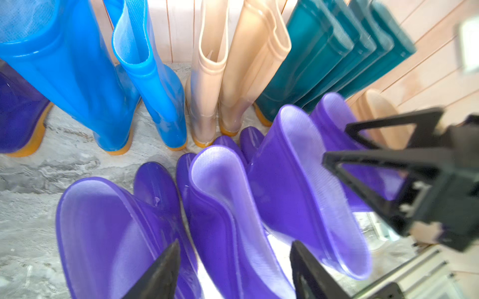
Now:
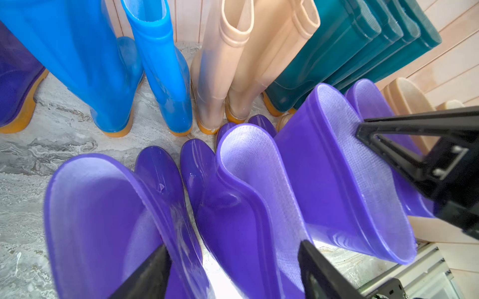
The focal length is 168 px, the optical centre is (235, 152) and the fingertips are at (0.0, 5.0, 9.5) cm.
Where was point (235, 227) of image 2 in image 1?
[212, 236]
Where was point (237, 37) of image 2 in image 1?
[214, 67]
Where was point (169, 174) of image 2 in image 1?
[165, 187]
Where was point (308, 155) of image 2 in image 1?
[280, 167]
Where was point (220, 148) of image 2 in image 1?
[192, 168]
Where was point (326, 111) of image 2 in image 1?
[289, 132]
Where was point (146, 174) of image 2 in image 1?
[144, 188]
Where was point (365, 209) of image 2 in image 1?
[324, 224]
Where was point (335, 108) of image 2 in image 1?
[299, 127]
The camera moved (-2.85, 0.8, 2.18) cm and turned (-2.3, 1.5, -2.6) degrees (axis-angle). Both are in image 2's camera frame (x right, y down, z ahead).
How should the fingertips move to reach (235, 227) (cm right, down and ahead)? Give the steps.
Match in image 1: (212, 236)
Lens distortion: small
Corrected for the turn = (212, 236) rotated by (2.3, -1.5, 2.6) degrees = (204, 227)
Disparity in x = 204 − 235 = -31 px
Pixels from centre = 204 − 235 = -31 px
Depth = (focal length × move right − pixels from centre × move ahead) ÷ disparity = (168 × (-2.85) − (-31) × 2.18) ÷ (-31) = (-478.8 − (-67.58)) ÷ (-31) = -411.22 ÷ (-31) = 13.3 cm
Right of the camera ≈ 0.0 cm
Down from the camera ≈ 5.6 cm
Offset = (right, down, depth) − fingertips = (0.0, 5.6, 13.3) − (0.0, 5.0, 9.5) = (0.0, 0.6, 3.8) cm
Between the fingers? no
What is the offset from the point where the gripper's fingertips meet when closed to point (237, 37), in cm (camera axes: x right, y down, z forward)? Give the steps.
Match in image 1: (214, 67)
Lens distortion: small
Corrected for the turn = (214, 67) rotated by (2.3, -1.5, 2.6) degrees = (213, 57)
Disparity in x = 213 − 237 = -24 px
Pixels from centre = 213 − 235 = -22 px
Depth = (focal length × move right − pixels from centre × move ahead) ÷ disparity = (168 × (-2.85) − (-22) × 2.18) ÷ (-24) = (-478.8 − (-47.96)) ÷ (-24) = -430.84 ÷ (-24) = 18.0 cm
Right of the camera ≈ 0.3 cm
Down from the camera ≈ -11.7 cm
Offset = (right, down, depth) − fingertips = (0.3, -11.7, 18.0) − (0.0, 5.0, 9.5) = (0.3, -16.7, 8.5) cm
Between the fingers? no
